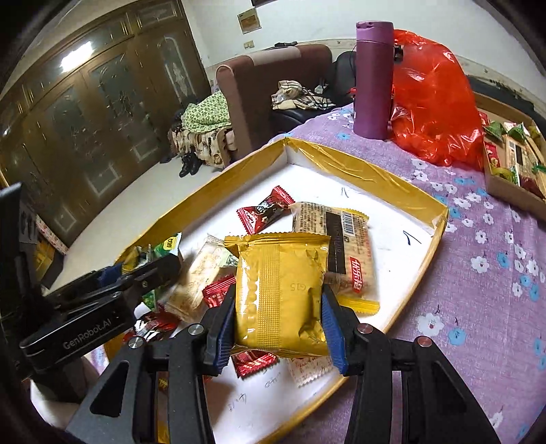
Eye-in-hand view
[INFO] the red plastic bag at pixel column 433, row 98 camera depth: 0.198 metres
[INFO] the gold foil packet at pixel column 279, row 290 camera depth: 0.101 metres
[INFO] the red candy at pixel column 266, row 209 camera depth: 0.224 metres
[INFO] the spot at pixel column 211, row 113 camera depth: 1.505 metres
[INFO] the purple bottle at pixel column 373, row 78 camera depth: 0.233 metres
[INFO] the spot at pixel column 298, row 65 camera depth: 1.107 metres
